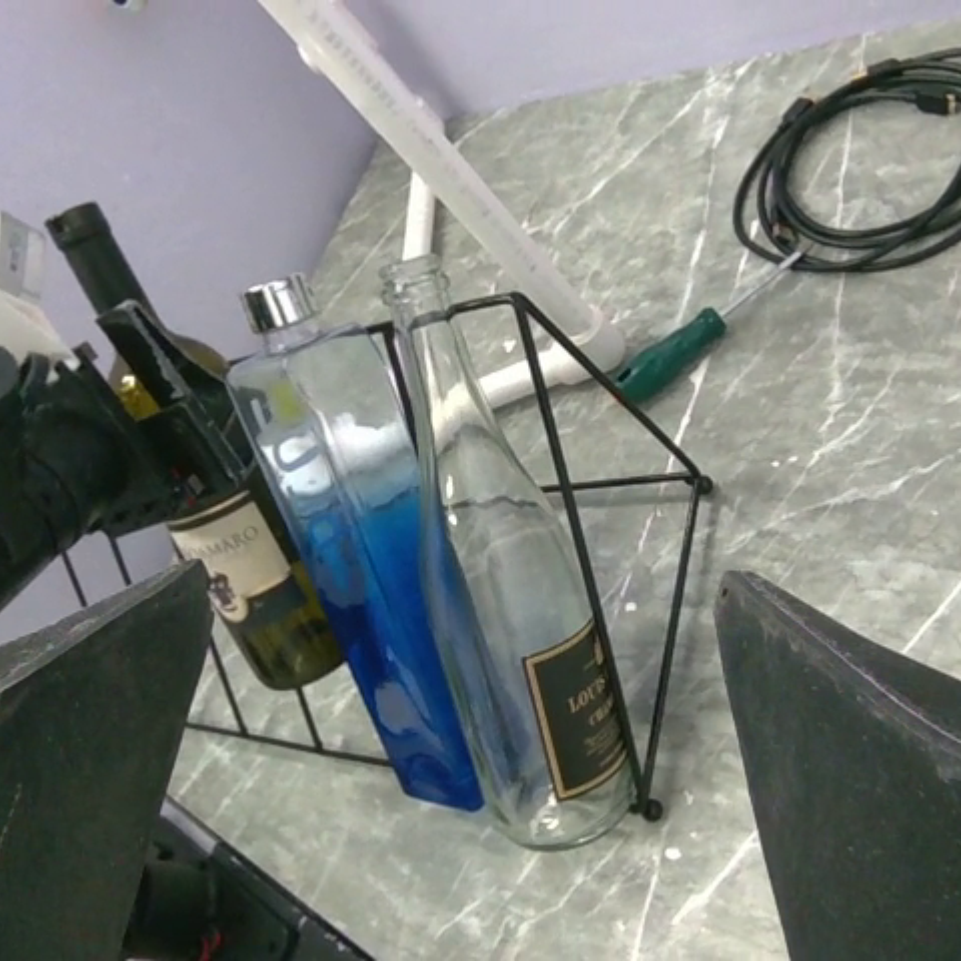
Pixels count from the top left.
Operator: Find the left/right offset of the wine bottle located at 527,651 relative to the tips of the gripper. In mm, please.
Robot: right: 22 mm
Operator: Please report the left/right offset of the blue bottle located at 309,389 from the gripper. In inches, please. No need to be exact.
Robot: left: 3 in
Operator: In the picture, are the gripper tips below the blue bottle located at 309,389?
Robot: yes
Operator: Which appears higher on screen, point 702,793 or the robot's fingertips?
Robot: the robot's fingertips
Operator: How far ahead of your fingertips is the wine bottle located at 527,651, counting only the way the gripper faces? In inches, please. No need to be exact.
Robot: 5 in
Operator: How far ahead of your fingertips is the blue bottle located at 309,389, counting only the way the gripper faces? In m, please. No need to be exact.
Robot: 0.23 m
